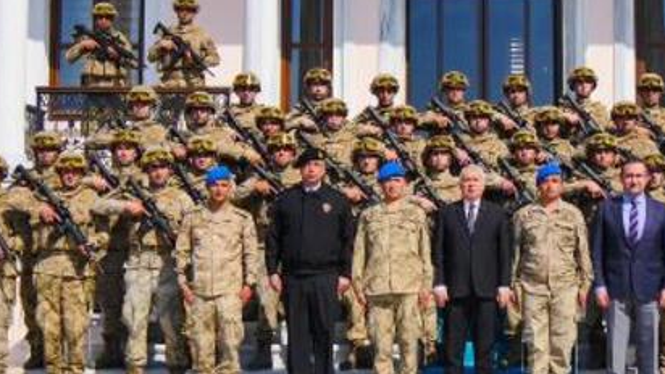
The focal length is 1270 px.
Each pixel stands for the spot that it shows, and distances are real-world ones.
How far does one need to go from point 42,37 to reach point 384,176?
6654mm

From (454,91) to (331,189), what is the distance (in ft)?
7.32

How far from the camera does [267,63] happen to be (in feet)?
39.2

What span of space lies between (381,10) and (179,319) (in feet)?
19.1

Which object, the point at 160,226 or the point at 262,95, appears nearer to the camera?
the point at 160,226

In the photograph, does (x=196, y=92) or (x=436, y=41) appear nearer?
(x=196, y=92)

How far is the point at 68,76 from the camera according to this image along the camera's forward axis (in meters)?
14.3

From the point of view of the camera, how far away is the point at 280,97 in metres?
13.9

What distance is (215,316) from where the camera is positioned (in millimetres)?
8844

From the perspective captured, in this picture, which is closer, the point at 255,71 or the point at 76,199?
the point at 76,199

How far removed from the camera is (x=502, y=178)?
9520mm

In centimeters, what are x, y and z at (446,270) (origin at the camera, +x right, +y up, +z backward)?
(77, -56, -860)

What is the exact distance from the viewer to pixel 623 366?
866cm

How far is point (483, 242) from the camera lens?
28.0 ft

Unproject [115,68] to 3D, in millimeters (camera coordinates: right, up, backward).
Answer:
(-2193, 1206, -13080)

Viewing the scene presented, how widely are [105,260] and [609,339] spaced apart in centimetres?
380

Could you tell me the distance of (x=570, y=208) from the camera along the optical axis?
338 inches

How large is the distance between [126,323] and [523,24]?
6.90 metres

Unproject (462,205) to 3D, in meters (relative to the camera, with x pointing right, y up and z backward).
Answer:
(0.88, -0.13, -8.64)

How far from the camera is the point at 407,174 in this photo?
32.0ft

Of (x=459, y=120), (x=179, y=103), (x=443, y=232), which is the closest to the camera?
(x=443, y=232)

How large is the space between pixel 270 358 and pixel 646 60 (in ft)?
20.2

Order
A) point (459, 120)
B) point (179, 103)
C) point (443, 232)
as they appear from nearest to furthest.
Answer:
point (443, 232), point (459, 120), point (179, 103)
